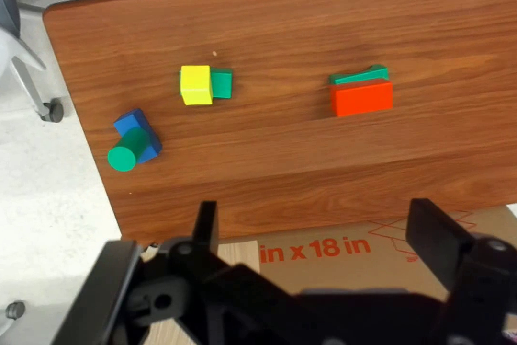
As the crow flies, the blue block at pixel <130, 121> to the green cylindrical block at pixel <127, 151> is 65 millimetres.
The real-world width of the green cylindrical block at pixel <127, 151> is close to 28 millimetres.
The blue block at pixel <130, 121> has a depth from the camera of 416 millimetres.
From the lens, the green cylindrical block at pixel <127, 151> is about 366 millimetres away.
